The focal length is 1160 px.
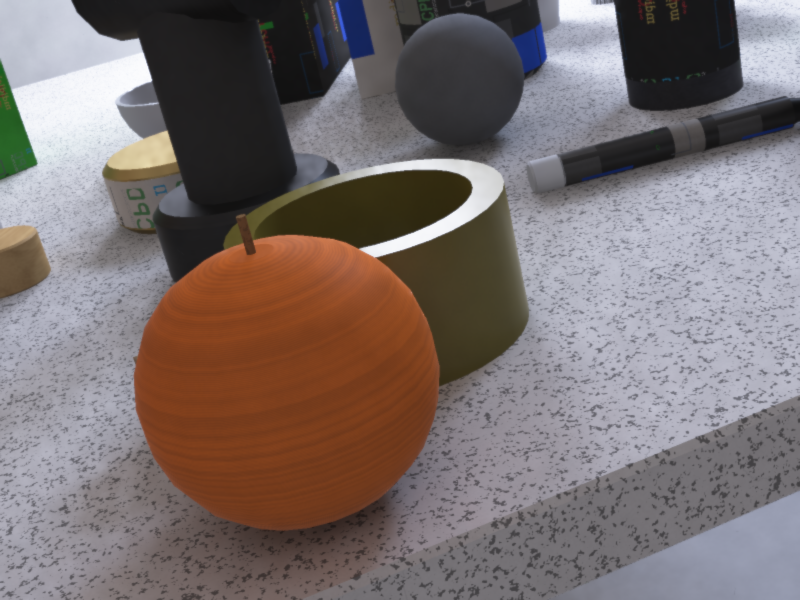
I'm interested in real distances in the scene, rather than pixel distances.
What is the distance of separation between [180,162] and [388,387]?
0.242 m

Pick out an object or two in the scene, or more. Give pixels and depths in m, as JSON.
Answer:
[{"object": "marker", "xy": [663, 144], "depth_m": 0.509}]

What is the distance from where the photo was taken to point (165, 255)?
1.644 ft

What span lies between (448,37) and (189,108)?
15.8 centimetres

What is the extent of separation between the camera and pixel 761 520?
4.679 ft

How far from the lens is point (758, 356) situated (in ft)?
1.122

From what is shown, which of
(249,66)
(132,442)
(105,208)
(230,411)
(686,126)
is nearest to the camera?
(230,411)

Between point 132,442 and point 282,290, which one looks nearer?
point 282,290

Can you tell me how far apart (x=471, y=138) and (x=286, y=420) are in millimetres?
344

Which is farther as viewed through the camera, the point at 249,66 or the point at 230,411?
the point at 249,66

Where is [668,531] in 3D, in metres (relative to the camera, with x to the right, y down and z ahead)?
(0.072, 0.062, 0.314)

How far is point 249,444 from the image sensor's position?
0.273 meters

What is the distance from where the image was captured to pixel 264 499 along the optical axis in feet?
0.924

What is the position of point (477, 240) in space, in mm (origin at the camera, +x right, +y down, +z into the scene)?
(24, -19, 365)

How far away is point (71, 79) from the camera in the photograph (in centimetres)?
111.1

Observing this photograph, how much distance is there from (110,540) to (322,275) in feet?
0.348

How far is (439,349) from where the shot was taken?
0.365 m

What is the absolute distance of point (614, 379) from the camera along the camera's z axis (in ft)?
1.144
